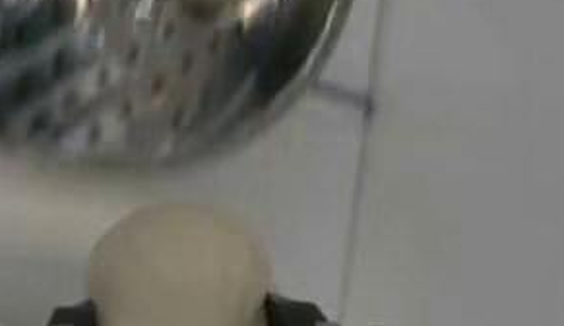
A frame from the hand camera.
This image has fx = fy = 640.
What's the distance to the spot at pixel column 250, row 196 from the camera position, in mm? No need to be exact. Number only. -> 574
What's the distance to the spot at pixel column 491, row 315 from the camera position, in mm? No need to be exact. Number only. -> 710
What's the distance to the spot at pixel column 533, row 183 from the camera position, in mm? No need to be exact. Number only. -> 757
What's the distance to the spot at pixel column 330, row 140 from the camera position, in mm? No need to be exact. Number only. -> 623
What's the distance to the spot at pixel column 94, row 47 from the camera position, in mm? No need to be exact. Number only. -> 354
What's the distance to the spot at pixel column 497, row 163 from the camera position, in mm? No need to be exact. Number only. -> 729
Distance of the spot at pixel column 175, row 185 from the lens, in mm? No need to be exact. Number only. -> 538
